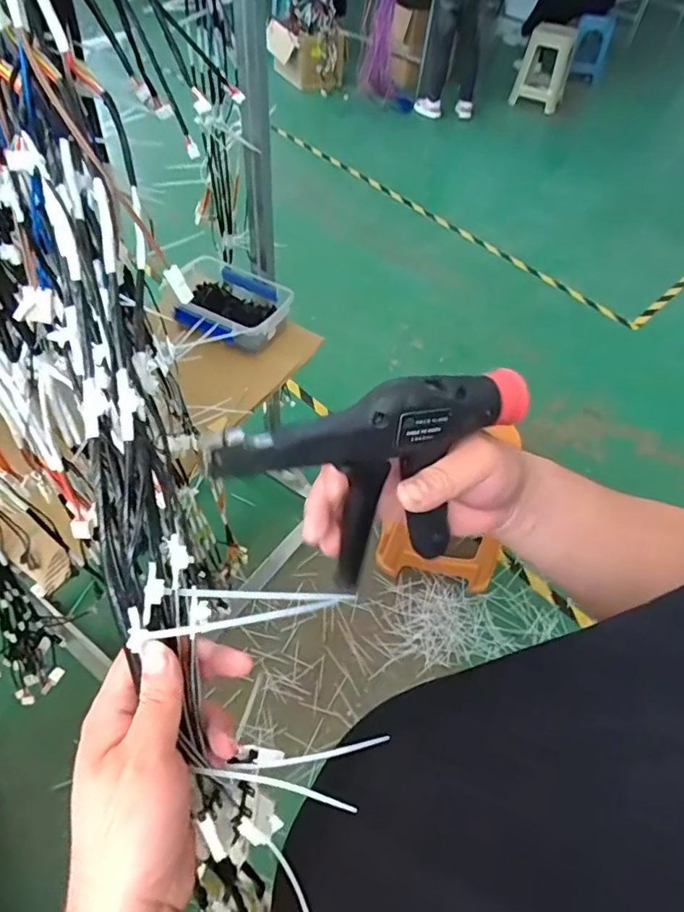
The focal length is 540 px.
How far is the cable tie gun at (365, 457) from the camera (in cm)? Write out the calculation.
Edges: (214, 478), (523, 378)
Actual size ≈ 20.4 cm
Size in pixels = √((523 − 214)² + (478 − 378)²) = 325 px
Distance = focal length × actual size ÷ size in pixels = 540 × 20.4 ÷ 325 = 33.9 cm
